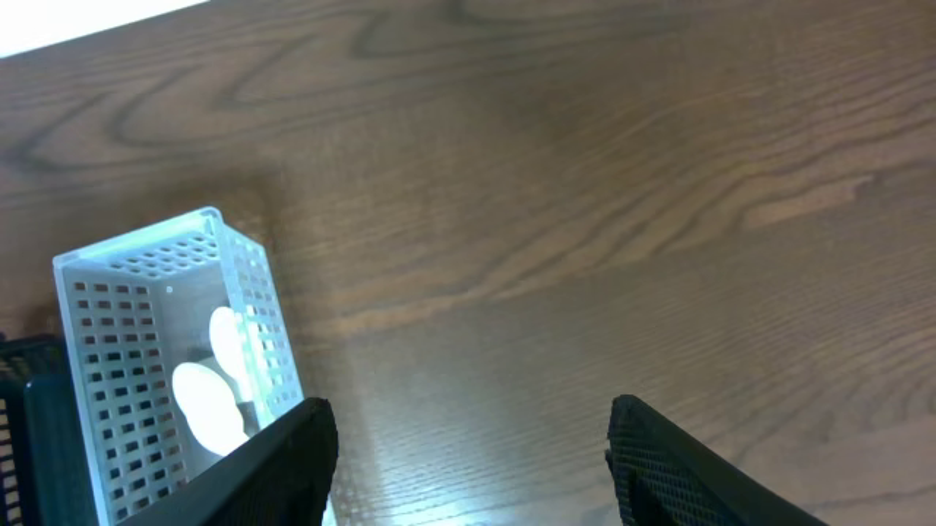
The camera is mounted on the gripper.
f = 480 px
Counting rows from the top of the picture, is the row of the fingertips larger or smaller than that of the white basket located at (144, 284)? larger
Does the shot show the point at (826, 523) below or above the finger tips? below
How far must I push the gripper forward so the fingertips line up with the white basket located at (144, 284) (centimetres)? 28.2
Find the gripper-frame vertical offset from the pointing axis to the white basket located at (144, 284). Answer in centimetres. 11.3 down
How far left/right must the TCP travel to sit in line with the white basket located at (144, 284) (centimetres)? 27.4 to the left
